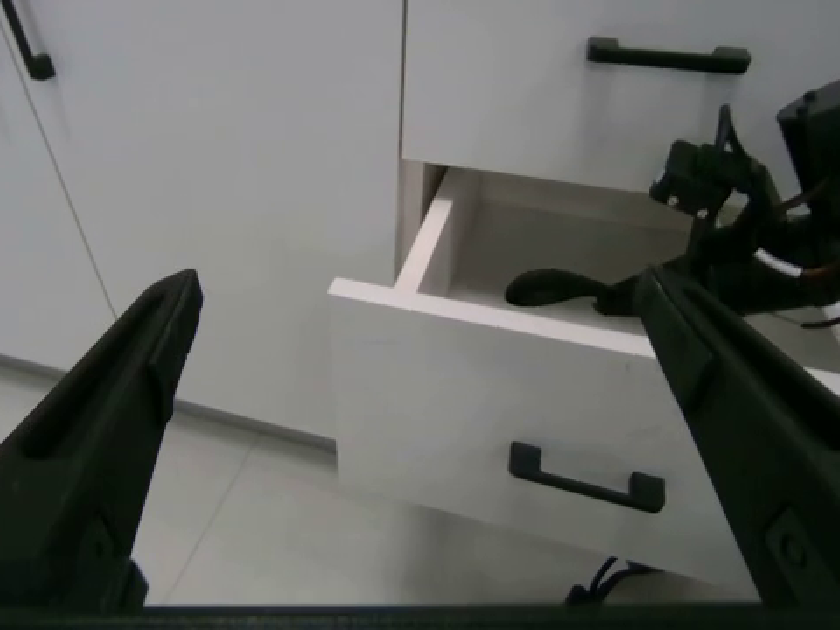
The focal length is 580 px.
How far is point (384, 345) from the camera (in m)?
0.377
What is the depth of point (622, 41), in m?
0.396
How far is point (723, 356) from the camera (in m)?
0.099
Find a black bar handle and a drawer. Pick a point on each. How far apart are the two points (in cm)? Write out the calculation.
Black bar handle: pixel (727, 62), depth ≈ 37.1 cm
Drawer: pixel (471, 375), depth ≈ 37.3 cm
Gap in the image plane ≈ 26.2 cm
Depth gap = 37.3 - 37.1 = 0.2 cm
Total distance = √(gap in the image plane² + depth gap²) = √(26.2² + 0.2²) = 26.2 cm
